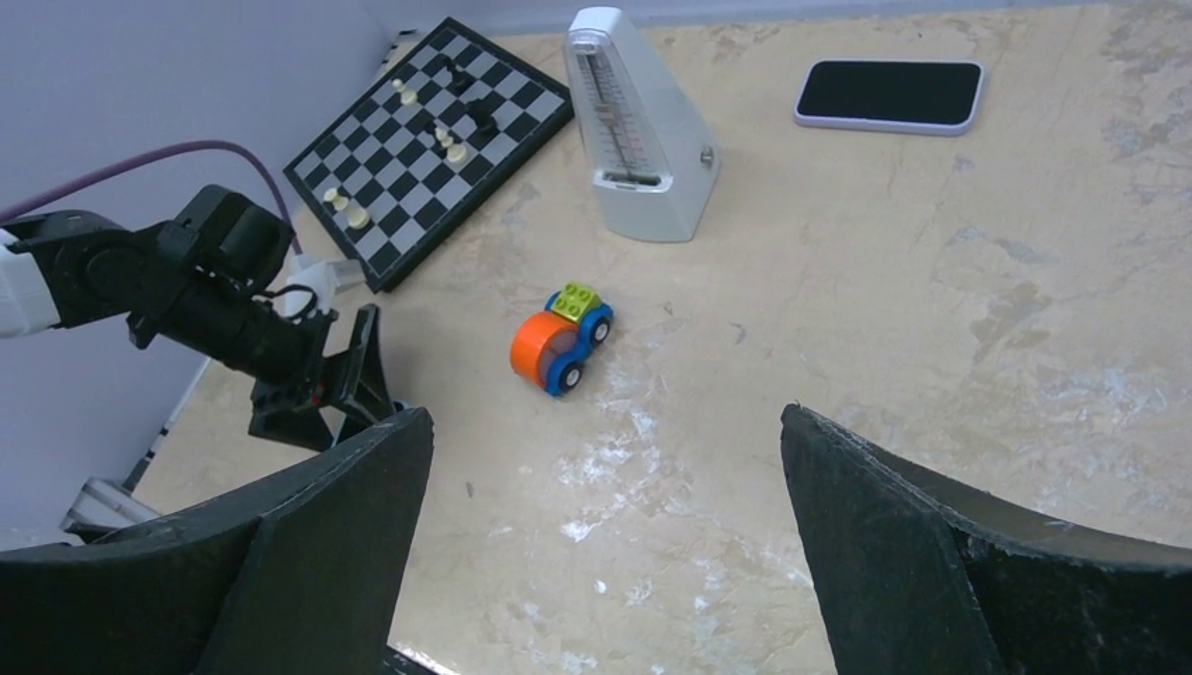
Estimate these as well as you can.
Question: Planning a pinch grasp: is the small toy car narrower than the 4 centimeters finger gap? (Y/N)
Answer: N.

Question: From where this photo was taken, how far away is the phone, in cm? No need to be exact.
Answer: 54 centimeters.

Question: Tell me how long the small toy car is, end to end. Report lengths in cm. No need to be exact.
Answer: 9 centimeters.

